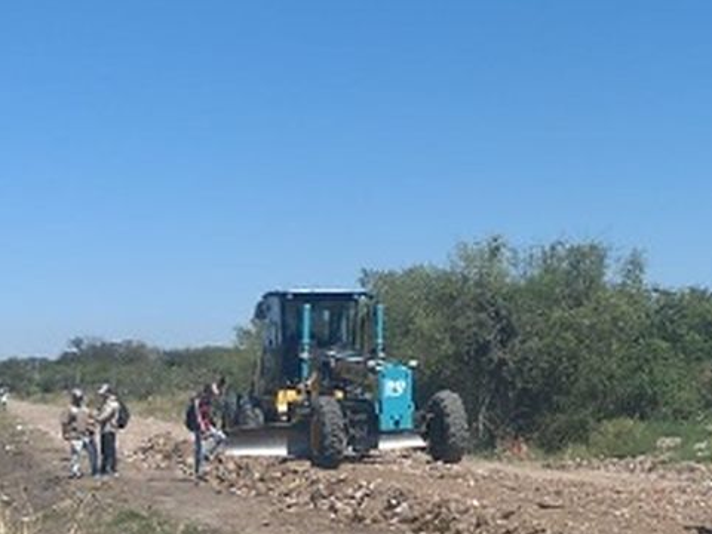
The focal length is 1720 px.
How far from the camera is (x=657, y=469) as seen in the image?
27.1 meters

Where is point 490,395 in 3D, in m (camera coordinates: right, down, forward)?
(2.98, 2.85, 38.04)

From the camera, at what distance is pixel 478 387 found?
38112 millimetres

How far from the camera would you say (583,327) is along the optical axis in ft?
121

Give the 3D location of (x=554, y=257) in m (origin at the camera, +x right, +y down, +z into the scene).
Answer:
(4.51, -0.22, 39.06)

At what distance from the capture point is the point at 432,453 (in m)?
28.6

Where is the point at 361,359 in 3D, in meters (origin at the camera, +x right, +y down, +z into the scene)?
(0.10, 1.50, 27.98)

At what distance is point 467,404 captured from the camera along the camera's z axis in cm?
3837

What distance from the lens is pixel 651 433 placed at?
111 feet

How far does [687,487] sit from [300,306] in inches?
354

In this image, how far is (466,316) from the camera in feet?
124

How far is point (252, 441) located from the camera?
28612 millimetres

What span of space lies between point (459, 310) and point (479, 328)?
24.2 inches

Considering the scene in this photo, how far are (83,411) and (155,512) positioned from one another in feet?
28.7

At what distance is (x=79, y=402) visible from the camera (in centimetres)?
3008
